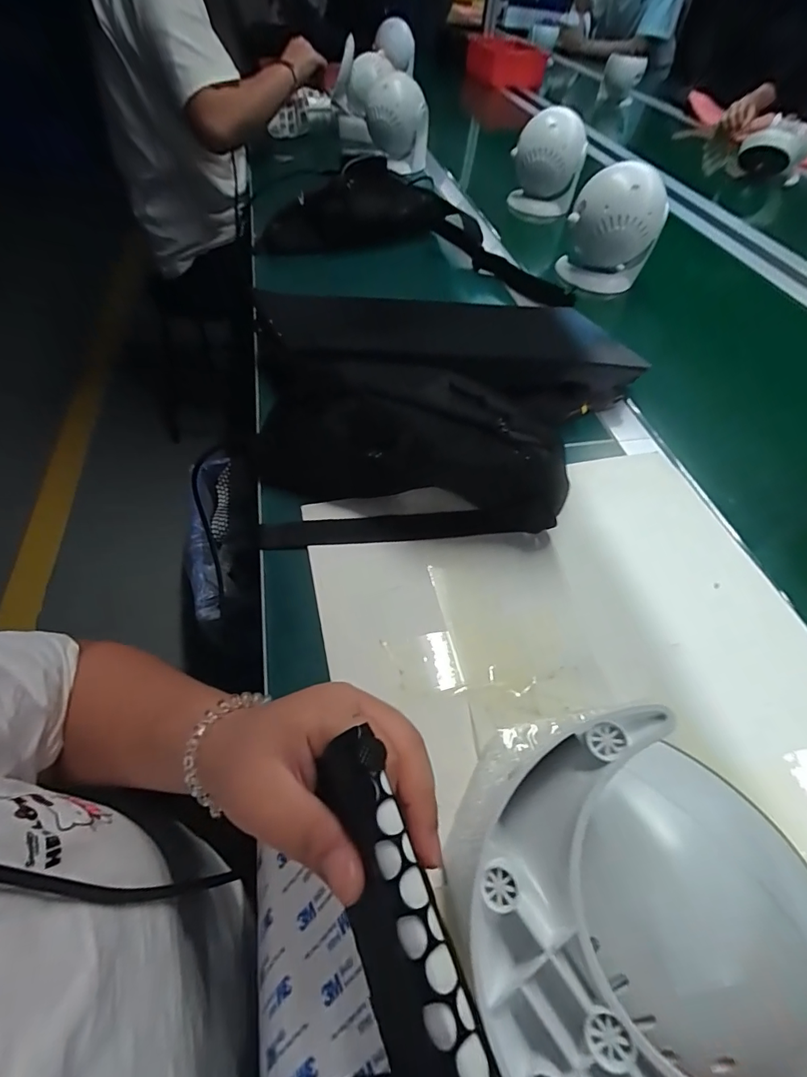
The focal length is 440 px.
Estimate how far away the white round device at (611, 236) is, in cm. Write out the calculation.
Edge pixels: (643, 161), (583, 291)
Real size: about 19.6 cm
Size in pixels = sqrt((643 - 583)^2 + (291 - 161)^2) = 143 px
Distance from the camera = focal length * real size / size in pixels = 440 * 19.6 / 143 = 60.3 cm
